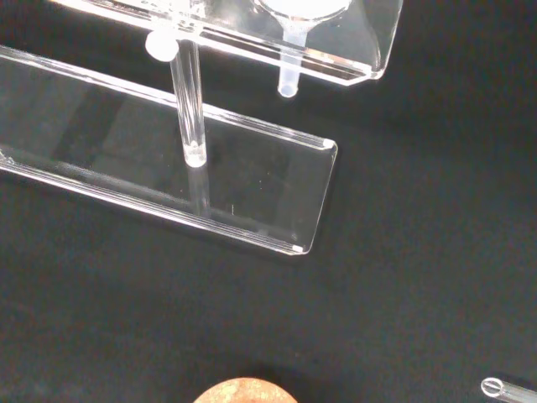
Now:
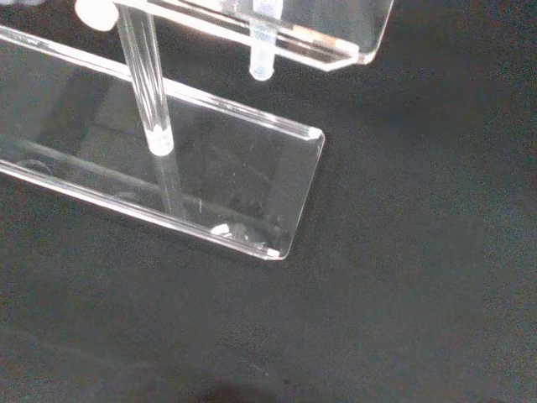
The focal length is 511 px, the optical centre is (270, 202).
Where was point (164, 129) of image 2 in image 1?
[199, 144]
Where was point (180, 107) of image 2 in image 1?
[210, 125]
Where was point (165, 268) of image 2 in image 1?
[204, 265]
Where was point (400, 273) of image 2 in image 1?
[409, 265]
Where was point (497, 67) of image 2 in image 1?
[486, 82]
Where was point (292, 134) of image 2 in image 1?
[308, 145]
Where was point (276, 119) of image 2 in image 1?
[294, 133]
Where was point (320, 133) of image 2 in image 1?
[334, 144]
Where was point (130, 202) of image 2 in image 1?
[171, 208]
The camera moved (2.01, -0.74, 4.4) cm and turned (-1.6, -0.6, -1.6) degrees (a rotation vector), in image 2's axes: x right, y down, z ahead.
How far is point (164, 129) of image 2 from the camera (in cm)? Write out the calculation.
Same point in image 1: (199, 144)
Lens distortion: small
Corrected for the turn = (199, 144) rotated by (1.6, 0.6, 1.6) degrees = (206, 128)
Parallax in x = 206 − 164 = 42 px
Pixels from centre = 206 − 270 = -64 px
Depth = (focal length × move right − pixels from centre × move ahead) / parallax = (511 × 2.01 − (-64) × 4.4) / 42 = (1027.11 − (-281.6)) / 42 = 1308.71 / 42 = 31.2 cm
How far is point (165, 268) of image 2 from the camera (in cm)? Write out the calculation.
Same point in image 1: (204, 265)
Lens distortion: small
Corrected for the turn = (204, 265) rotated by (1.6, 0.6, 1.6) degrees = (208, 249)
Parallax in x = 208 − 165 = 43 px
Pixels from centre = 208 − 270 = -62 px
Depth = (focal length × move right − pixels from centre × move ahead) / parallax = (511 × 2.01 − (-62) × 4.4) / 43 = (1027.11 − (-272.8)) / 43 = 1299.91 / 43 = 30.2 cm
